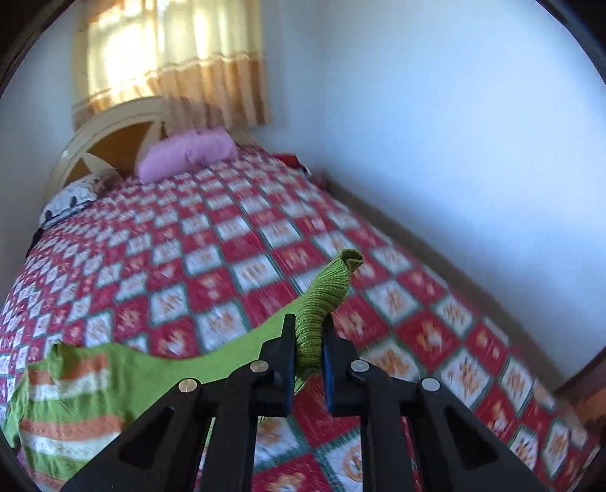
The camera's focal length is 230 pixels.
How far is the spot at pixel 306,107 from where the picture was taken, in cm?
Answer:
161.4
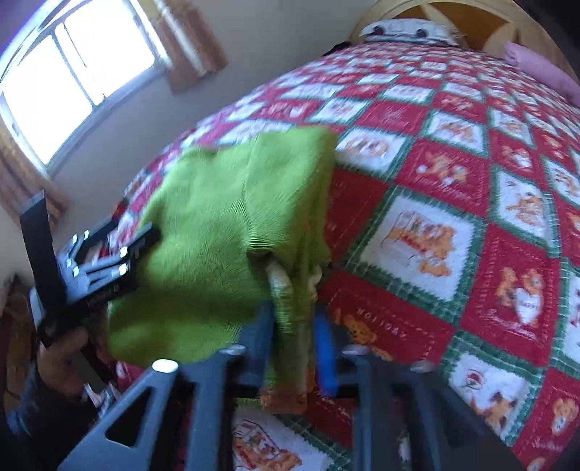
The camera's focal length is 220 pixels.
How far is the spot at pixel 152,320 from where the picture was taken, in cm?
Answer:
14.3
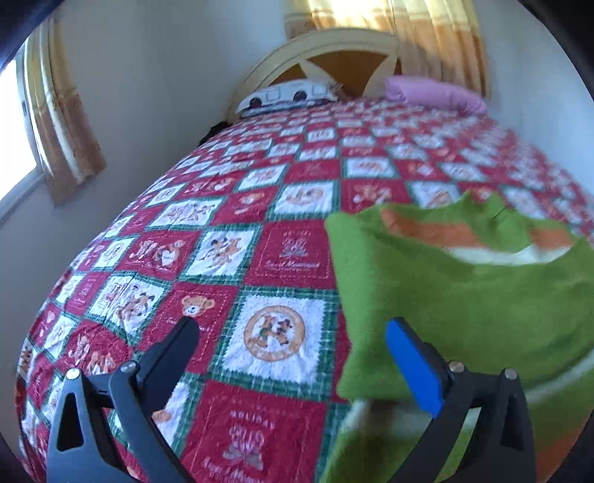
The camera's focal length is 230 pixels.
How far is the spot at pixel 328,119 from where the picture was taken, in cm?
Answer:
69.5
